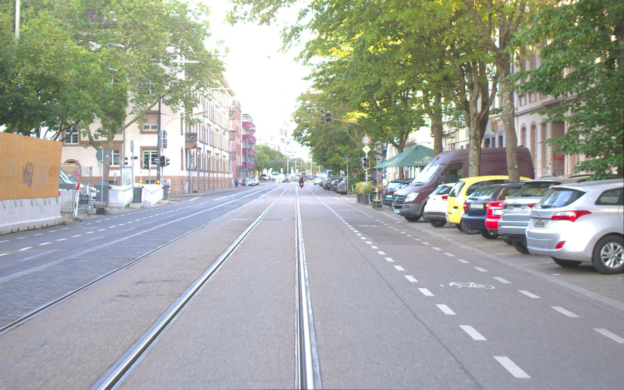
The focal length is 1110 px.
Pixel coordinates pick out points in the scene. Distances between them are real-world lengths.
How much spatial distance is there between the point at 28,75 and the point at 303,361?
133ft

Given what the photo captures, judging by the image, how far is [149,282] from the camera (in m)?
16.4

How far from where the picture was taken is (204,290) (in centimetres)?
1519

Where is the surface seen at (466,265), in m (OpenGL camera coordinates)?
(2.88, -1.35, -20.45)

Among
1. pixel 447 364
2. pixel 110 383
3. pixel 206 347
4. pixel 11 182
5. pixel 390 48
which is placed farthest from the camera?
pixel 390 48

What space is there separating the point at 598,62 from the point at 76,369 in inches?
511

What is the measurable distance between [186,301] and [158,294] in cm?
102

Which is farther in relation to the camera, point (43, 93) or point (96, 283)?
point (43, 93)

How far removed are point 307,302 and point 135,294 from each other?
96.7 inches

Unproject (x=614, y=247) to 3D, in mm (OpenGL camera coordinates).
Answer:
(4821, -888, -17607)

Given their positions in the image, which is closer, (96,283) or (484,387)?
(484,387)

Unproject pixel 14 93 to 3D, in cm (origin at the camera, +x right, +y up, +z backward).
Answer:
(-1291, 425, -4861)

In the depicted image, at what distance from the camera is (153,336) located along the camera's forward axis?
35.1ft

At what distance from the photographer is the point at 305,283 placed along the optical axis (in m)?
16.4

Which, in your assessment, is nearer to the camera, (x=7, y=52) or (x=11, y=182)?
(x=11, y=182)

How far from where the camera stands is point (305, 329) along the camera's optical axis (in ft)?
37.1

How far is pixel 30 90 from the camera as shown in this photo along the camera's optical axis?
4807 centimetres

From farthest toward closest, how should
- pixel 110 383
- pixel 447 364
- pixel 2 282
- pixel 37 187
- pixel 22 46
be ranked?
pixel 22 46 > pixel 37 187 > pixel 2 282 > pixel 447 364 > pixel 110 383

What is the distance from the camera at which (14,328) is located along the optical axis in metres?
11.6

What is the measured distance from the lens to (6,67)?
47254mm

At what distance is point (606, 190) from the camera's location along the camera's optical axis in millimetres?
17862

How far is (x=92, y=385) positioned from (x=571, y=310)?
708 centimetres

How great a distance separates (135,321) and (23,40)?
4237cm
